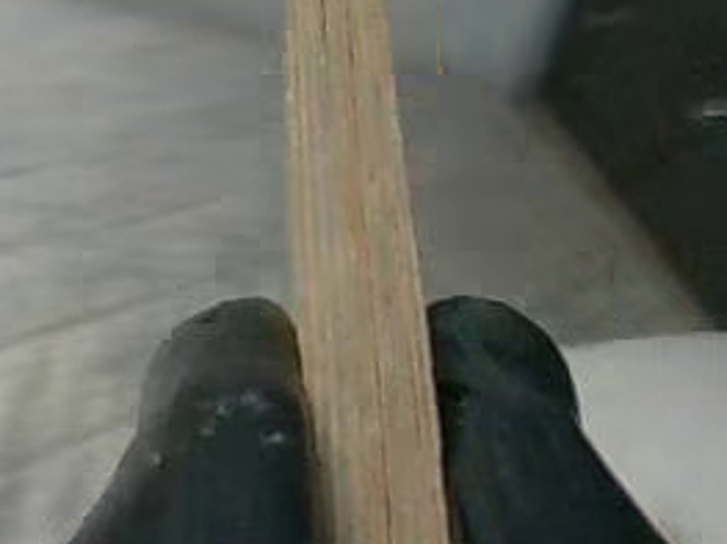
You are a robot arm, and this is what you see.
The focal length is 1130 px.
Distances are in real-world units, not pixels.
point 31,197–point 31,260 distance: 3.6 inches
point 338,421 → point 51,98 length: 37.5 inches
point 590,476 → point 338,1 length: 2.2 inches
